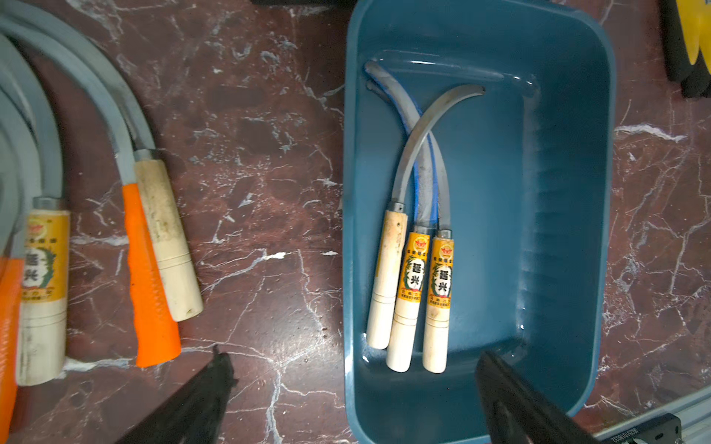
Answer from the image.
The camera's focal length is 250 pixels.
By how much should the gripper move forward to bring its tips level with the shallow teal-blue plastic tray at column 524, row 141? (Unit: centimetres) 23.6 centimetres
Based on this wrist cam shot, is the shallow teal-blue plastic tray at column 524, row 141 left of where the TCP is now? no
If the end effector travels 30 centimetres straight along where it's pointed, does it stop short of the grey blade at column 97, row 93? no
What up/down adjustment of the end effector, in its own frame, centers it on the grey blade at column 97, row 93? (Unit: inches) 3.3 inches up
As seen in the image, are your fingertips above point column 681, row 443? yes
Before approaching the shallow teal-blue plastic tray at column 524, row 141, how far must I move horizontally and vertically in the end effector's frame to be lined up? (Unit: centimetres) 19.7 centimetres to the right, then 3.5 centimetres up
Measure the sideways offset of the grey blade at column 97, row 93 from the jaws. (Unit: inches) 8.3 inches to the left
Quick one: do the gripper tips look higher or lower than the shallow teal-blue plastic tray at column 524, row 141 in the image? lower
